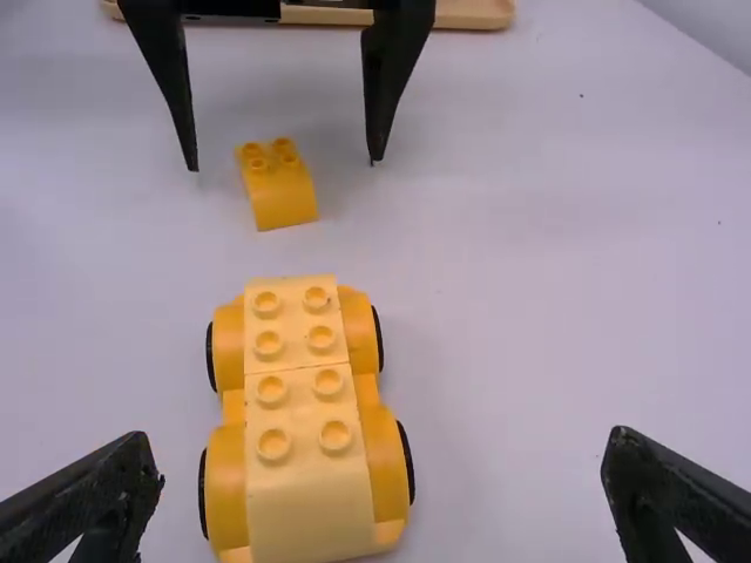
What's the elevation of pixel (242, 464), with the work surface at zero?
4 centimetres
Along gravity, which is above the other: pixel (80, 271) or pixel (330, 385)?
pixel (330, 385)
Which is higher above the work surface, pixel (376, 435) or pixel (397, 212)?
pixel (376, 435)
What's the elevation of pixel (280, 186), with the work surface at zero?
2 centimetres
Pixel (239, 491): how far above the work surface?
3 centimetres
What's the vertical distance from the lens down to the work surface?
16 centimetres
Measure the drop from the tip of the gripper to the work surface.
7 centimetres
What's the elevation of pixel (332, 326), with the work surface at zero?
4 centimetres
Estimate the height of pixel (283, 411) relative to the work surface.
4 centimetres
